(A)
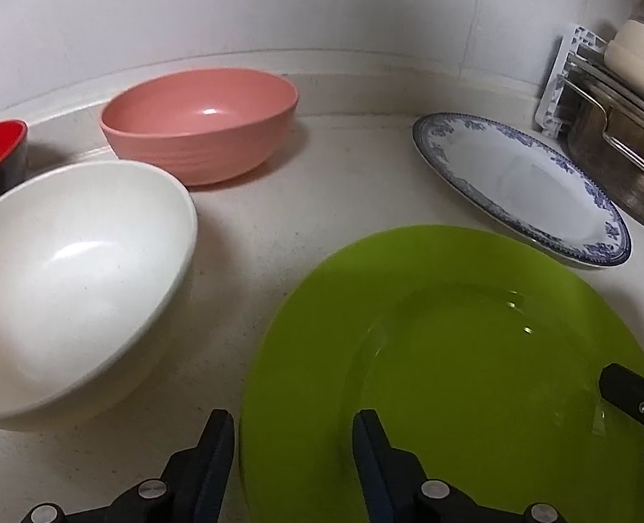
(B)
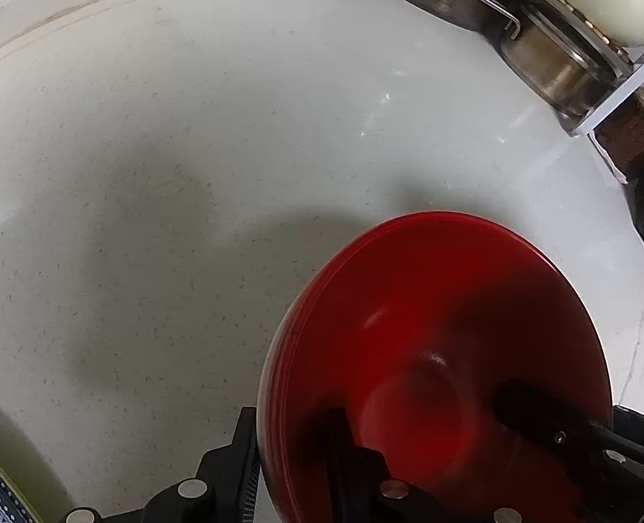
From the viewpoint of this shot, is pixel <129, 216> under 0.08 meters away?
No.
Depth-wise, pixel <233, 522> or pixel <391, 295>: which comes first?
pixel <233, 522>
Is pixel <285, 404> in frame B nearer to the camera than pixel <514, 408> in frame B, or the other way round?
pixel <285, 404> in frame B
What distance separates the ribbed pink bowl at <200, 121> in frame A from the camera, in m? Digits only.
0.257
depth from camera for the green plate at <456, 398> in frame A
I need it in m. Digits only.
0.138
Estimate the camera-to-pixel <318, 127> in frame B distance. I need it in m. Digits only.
0.227
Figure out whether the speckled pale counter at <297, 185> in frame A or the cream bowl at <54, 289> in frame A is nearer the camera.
cream bowl
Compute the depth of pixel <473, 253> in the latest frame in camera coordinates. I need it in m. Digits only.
0.123
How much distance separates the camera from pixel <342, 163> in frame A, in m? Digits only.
0.268
